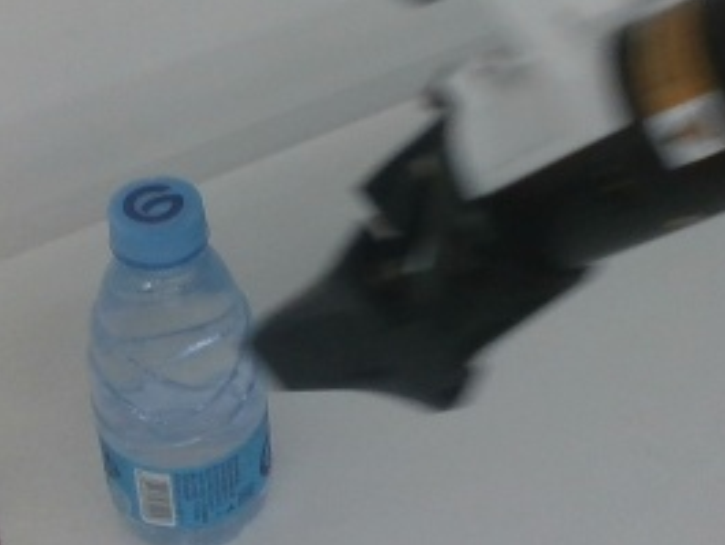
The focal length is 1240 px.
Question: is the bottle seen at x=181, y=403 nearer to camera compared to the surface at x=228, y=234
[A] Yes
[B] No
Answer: [A] Yes

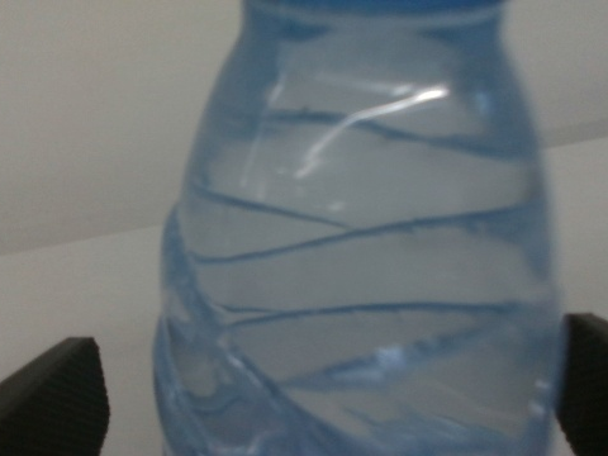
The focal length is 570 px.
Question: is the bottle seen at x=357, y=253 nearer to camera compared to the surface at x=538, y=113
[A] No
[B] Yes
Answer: [B] Yes

